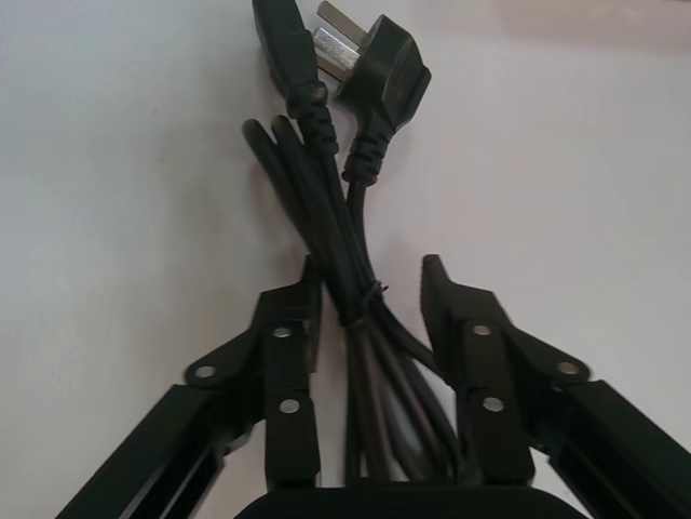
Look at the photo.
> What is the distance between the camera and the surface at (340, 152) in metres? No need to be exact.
0.19 meters
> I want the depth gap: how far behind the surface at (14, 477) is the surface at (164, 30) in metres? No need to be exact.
0.03 meters
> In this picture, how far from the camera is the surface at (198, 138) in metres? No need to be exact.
0.17 meters
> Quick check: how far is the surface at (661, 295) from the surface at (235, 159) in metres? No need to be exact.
0.23 meters
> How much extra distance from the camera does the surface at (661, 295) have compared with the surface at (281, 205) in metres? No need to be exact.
0.06 meters
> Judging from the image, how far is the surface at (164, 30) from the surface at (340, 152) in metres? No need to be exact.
0.08 meters
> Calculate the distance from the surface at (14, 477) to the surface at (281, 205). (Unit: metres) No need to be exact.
0.12 meters
